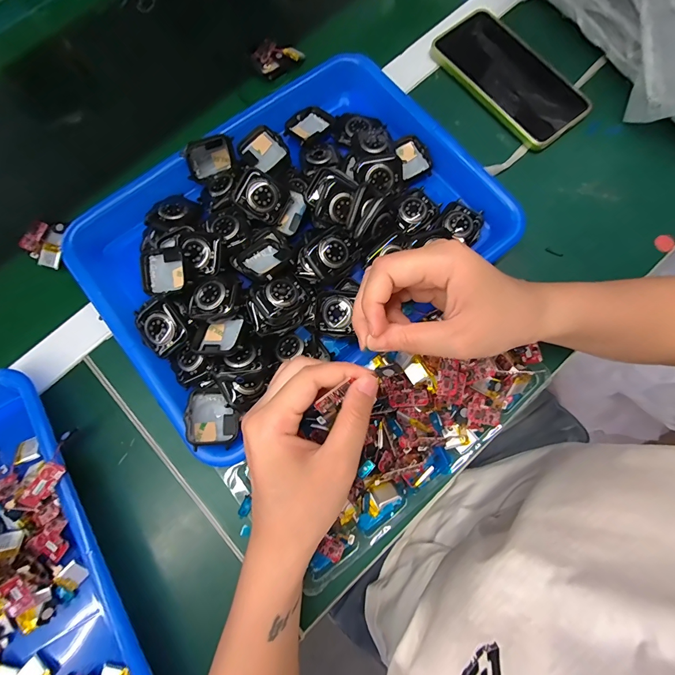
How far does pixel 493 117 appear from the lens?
353 millimetres

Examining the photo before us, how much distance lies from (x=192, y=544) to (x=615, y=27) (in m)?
0.59

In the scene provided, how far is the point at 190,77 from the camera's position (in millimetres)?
1237

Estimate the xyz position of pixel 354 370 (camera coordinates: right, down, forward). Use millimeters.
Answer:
(10, 19, 210)

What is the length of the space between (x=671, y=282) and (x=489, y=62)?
1.179 ft

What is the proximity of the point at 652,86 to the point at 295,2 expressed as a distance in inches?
65.28

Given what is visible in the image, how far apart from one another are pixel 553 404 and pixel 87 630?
0.57 metres

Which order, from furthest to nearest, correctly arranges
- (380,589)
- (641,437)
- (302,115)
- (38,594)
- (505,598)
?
(641,437) > (380,589) > (302,115) > (38,594) > (505,598)

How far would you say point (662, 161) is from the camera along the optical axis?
34.0 cm

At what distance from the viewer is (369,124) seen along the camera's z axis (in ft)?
1.09

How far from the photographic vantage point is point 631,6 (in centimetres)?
30.4

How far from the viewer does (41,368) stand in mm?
296

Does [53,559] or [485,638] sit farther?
[53,559]

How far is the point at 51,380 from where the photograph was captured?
0.30 metres

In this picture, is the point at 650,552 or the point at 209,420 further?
the point at 209,420

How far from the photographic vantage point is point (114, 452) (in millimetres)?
293

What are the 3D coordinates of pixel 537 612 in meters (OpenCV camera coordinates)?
(0.109, 0.150, 0.191)

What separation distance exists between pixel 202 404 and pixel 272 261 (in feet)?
0.41

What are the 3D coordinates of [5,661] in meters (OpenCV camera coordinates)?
(-0.247, 0.241, 0.261)

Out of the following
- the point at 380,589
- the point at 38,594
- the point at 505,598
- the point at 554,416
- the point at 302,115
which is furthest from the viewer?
the point at 554,416

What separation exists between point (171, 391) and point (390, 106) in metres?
0.32

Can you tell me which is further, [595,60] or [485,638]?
[595,60]

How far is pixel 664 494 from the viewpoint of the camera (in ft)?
0.67
